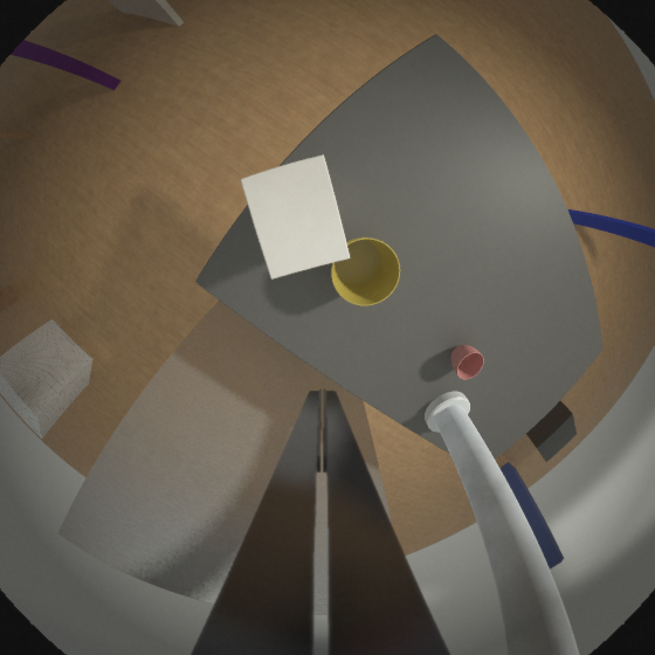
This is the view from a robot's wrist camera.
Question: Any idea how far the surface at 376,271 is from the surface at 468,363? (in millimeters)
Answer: 226

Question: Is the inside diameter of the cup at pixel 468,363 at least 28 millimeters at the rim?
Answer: Yes

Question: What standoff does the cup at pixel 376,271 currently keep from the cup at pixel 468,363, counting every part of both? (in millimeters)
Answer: 169

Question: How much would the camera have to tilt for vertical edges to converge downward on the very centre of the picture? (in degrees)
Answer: 26

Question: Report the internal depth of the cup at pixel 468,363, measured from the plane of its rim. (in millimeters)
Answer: 33

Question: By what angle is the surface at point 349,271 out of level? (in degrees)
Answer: 0

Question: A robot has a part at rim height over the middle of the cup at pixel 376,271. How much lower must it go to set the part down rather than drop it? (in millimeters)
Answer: 52

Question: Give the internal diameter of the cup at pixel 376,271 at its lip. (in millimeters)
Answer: 72

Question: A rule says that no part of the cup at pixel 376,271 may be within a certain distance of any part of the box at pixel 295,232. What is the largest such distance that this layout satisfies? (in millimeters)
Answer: 5

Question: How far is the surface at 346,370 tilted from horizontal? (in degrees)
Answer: 0

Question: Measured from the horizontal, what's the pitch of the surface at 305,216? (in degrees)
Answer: 0

